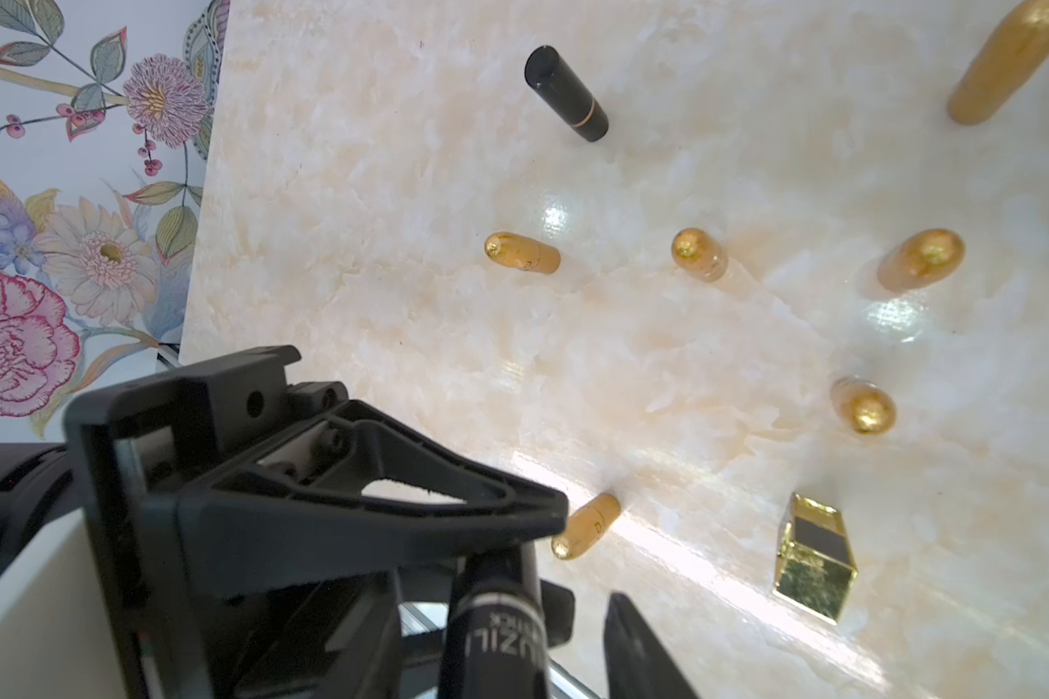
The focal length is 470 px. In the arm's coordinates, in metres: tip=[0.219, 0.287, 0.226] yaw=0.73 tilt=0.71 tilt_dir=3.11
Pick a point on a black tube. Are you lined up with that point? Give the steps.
Black tube: pixel (551, 77)
Where the gripper would land if lowered straight down: (504, 628)
Error right in the picture ≈ -0.054 m, after correcting for the viewing angle (in raw pixels, the point is right of the landing spot)
Error up in the picture ≈ 0.181 m
Picture right, in the arm's axes = (cos(yaw), sin(yaw)) = (cos(0.73), sin(0.73)) = (0.745, 0.667)
Picture up, in the arm's axes = (-sin(yaw), cos(yaw)) = (-0.667, 0.745)
Move = error right * picture right + error up * picture up = -0.054 * (0.745, 0.667) + 0.181 * (-0.667, 0.745) = (-0.161, 0.099) m
New position = tip + move = (0.219, 0.287) + (-0.161, 0.099) = (0.058, 0.386) m
Length of the move = sqrt((-0.161)^2 + 0.099^2) = 0.189 m
Lined up (within 0.02 m)? 0.189 >= 0.02, so no
